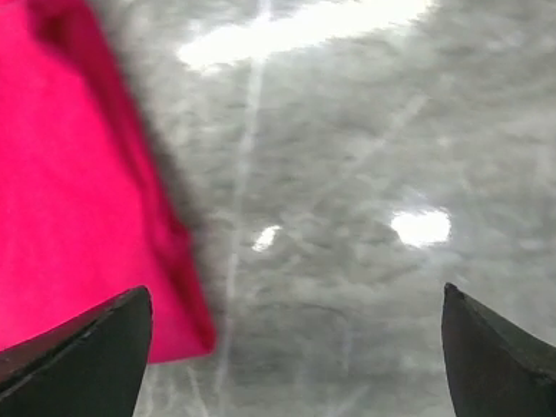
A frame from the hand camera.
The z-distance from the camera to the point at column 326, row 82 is 27 cm.
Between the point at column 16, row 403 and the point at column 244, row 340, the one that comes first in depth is the point at column 16, row 403.
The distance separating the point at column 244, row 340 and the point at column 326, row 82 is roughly 16 cm.
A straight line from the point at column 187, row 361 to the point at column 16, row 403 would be 29 cm long.
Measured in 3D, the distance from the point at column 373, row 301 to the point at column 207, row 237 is 10 cm.
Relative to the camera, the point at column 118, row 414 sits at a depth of 13 cm.
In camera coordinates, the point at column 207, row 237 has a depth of 33 cm.
